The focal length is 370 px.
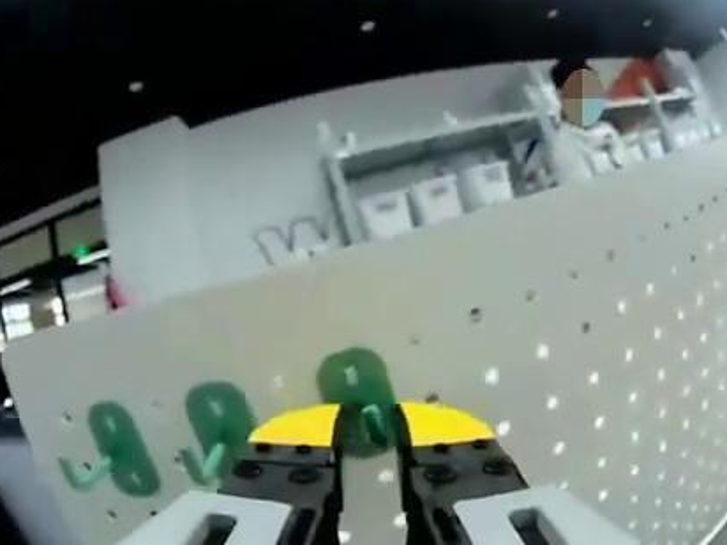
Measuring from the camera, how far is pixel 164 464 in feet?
0.40

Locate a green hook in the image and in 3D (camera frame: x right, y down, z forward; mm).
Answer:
[355,376], at (-3, 37, 128)

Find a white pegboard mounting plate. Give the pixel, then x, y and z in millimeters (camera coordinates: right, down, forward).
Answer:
(641, 327), at (140, 32, 151)

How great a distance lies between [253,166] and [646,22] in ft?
13.52

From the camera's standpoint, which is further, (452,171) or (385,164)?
(452,171)

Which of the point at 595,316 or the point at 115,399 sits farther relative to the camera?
the point at 595,316

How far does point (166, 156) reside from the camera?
237.4 cm

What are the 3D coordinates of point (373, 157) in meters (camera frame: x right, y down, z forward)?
(0.060, -0.701, 2.226)

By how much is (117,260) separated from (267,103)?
5.340 feet

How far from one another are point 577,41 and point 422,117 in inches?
71.63

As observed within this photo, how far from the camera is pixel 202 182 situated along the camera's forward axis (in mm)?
2539

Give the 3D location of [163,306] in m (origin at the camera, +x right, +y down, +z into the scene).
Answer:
(-0.074, 0.014, 0.125)

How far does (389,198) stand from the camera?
205.7 centimetres

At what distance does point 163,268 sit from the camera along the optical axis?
2325 mm

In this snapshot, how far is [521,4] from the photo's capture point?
2.07 meters

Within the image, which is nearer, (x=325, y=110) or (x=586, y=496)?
(x=586, y=496)

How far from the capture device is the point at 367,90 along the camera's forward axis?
269.8 cm

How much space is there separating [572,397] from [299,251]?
99.60 inches

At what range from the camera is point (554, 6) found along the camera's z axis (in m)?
2.10
